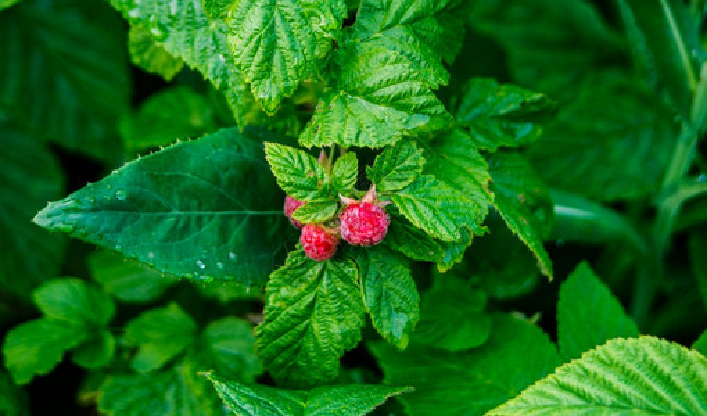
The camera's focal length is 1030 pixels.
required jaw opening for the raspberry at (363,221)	15 millimetres.
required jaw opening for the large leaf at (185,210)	46 millimetres.
